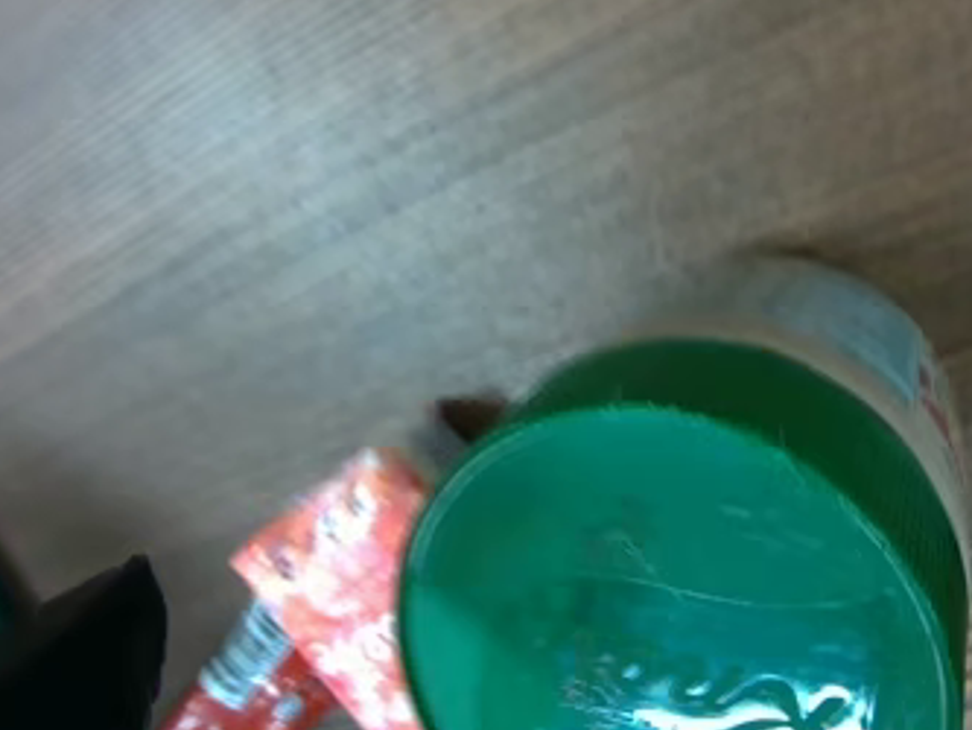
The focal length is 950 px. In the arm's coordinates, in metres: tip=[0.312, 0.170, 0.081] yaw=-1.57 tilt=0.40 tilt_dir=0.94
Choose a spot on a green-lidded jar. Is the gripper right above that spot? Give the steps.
Green-lidded jar: pixel (690, 582)
Going straight down, the gripper lands at: (634, 578)
Error right in the picture ≈ 0.006 m
Error up in the picture ≈ 0.001 m
Picture right, in the arm's axes = (cos(yaw), sin(yaw)) = (cos(-1.57), sin(-1.57)) = (0.001, -1.000)
Picture up, in the arm's axes = (-sin(yaw), cos(yaw)) = (1.000, 0.001)
Move = error right * picture right + error up * picture up = 0.006 * (0.001, -1.000) + 0.001 * (1.000, 0.001) = (0.001, -0.006) m
Target = tip + move = (0.312, 0.170) + (0.001, -0.006) = (0.313, 0.164) m
Distance to move = sqrt(0.001^2 + (-0.006)^2) = 0.006 m
Lined up (within 0.02 m)? 0.006 < 0.02, so yes
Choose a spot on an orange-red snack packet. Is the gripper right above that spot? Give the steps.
Orange-red snack packet: pixel (319, 565)
Going straight down, the gripper lands at: (634, 578)
Error right in the picture ≈ -0.084 m
Error up in the picture ≈ -0.043 m
Picture right, in the arm's axes = (cos(yaw), sin(yaw)) = (cos(-1.57), sin(-1.57)) = (0.001, -1.000)
Picture up, in the arm's axes = (-sin(yaw), cos(yaw)) = (1.000, 0.001)
Move = error right * picture right + error up * picture up = -0.084 * (0.001, -1.000) + (-0.043) * (1.000, 0.001) = (-0.043, 0.084) m
Target = tip + move = (0.312, 0.170) + (-0.043, 0.084) = (0.269, 0.254) m
Distance to move = sqrt((-0.043)^2 + 0.084^2) = 0.094 m
Lined up (within 0.02 m)? 0.094 >= 0.02, so no
